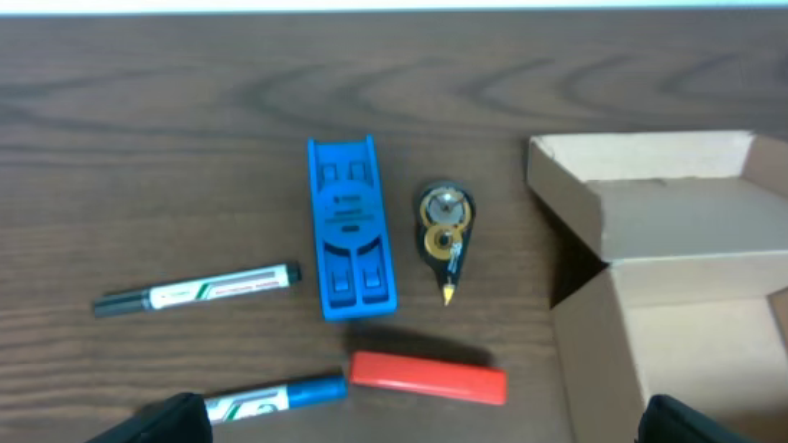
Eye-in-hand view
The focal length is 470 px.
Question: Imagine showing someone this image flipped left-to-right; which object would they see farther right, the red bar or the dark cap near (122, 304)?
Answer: the dark cap

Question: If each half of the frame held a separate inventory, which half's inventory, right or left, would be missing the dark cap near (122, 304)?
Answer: right

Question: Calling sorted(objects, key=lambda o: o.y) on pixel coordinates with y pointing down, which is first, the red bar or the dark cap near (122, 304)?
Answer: the dark cap

